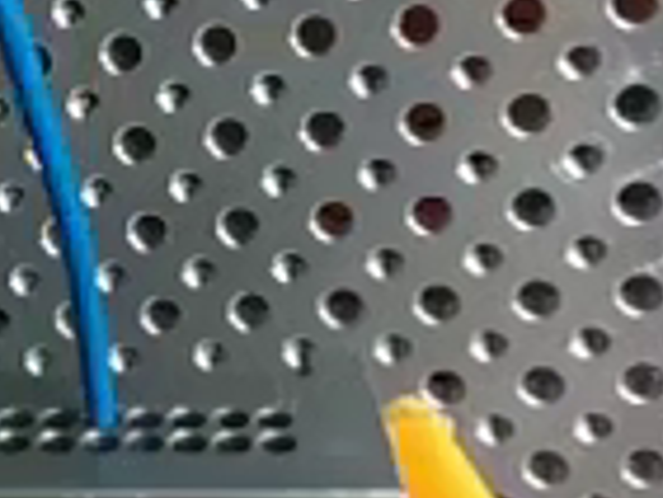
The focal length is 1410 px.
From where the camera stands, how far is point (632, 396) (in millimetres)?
312

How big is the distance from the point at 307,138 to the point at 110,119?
4.2 cm

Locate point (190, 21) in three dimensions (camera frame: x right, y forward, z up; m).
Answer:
(-0.029, 0.289, 0.047)

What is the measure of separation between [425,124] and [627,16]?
0.04 metres

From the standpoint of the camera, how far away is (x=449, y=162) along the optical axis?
29.6cm

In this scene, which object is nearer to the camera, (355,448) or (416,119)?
(355,448)

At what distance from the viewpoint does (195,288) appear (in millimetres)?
311

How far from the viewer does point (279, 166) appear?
29.9 cm

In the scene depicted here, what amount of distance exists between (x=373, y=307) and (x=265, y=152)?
0.136ft

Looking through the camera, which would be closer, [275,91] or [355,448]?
[355,448]

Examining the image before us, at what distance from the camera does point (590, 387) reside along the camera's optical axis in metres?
0.31

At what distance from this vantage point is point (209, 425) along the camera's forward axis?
120mm

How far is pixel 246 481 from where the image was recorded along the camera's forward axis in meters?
0.11

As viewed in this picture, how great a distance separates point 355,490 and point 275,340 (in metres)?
0.20

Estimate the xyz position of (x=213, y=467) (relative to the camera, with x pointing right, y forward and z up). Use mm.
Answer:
(-9, 114, -18)

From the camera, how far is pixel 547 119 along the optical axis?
0.29m

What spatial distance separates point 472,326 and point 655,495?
2.17 inches

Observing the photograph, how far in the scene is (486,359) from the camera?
312 mm

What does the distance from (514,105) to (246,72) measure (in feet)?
0.18

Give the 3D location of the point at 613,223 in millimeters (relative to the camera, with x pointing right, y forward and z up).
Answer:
(56, 298, 5)
